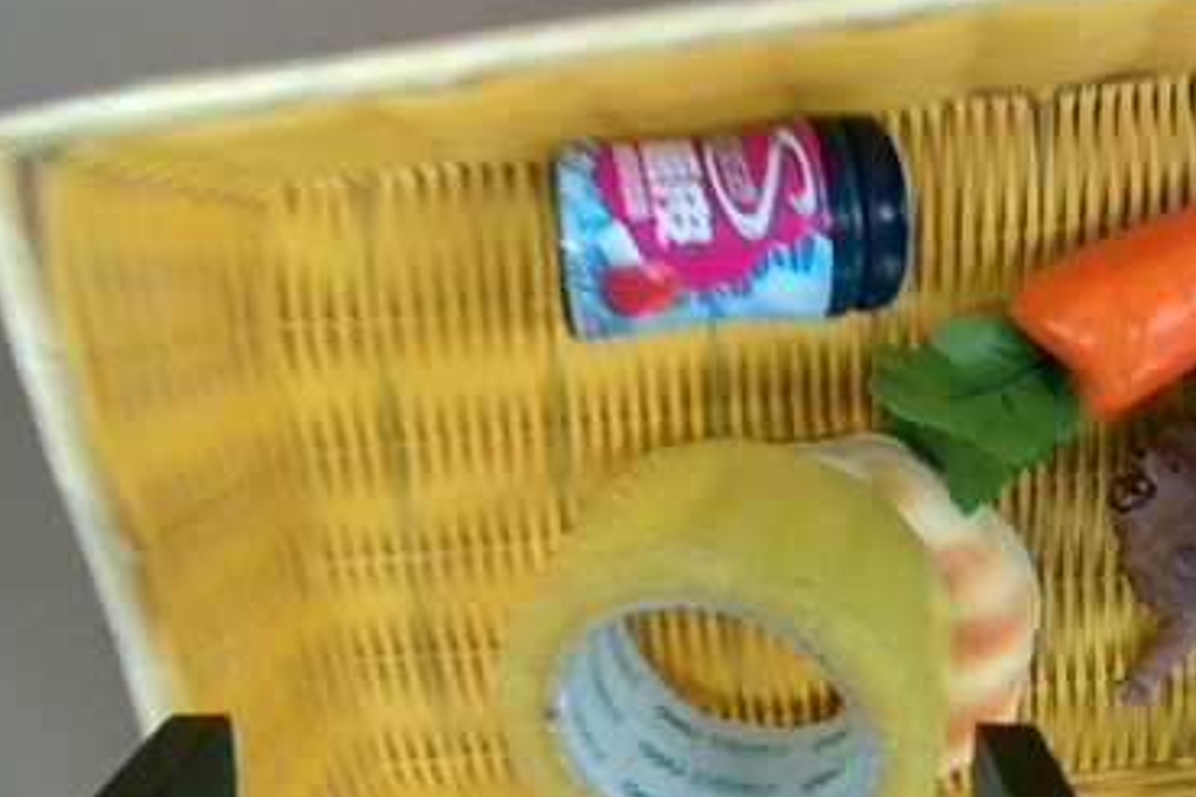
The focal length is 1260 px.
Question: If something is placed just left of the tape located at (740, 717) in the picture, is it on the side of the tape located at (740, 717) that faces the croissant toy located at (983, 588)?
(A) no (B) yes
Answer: (A)

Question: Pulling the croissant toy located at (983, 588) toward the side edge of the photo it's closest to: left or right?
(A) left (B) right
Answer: (B)

